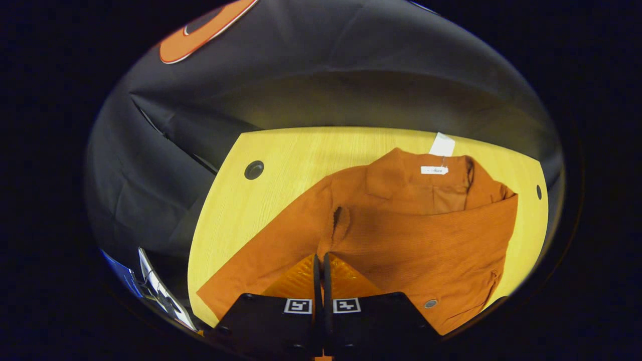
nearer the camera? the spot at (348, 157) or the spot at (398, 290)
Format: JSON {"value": "spot at (398, 290)"}
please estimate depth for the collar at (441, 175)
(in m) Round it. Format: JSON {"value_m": 0.24}
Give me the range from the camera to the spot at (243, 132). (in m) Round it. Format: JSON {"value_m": 0.41}
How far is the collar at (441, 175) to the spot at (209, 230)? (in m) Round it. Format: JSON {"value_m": 0.54}
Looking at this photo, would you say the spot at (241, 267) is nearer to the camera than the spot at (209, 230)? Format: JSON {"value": true}
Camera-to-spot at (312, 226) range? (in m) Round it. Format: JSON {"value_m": 0.26}
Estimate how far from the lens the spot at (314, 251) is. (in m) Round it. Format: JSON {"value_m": 0.24}
